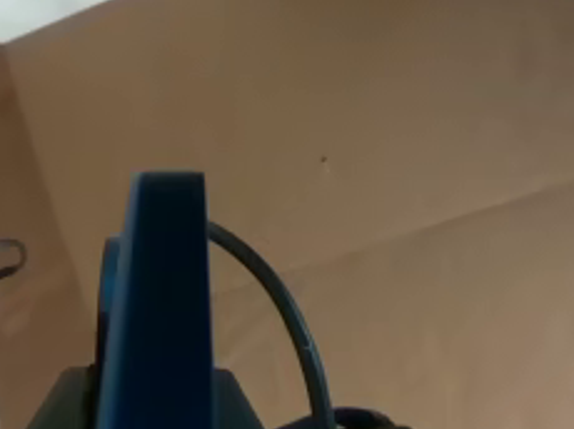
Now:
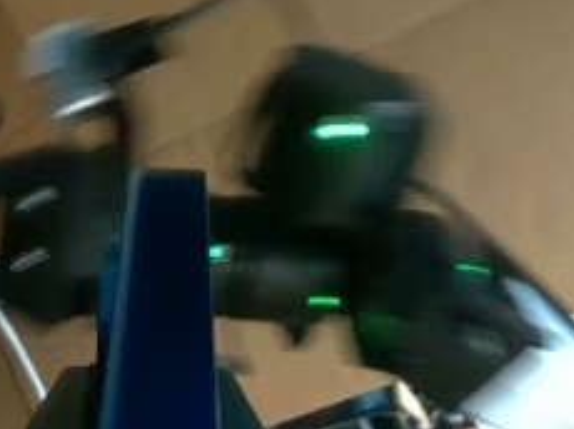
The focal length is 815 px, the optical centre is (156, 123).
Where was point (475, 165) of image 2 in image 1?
[464, 380]
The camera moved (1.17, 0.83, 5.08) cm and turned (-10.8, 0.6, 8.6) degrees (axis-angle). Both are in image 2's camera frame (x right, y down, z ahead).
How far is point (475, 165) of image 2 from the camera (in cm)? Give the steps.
Match in image 1: (464, 380)
Lens distortion: small
Corrected for the turn = (464, 380) rotated by (10.8, -0.6, -8.6) degrees = (466, 173)
Disparity in x = 466 − 475 = -9 px, too small to triangulate
Depth ≈ 93.8 cm
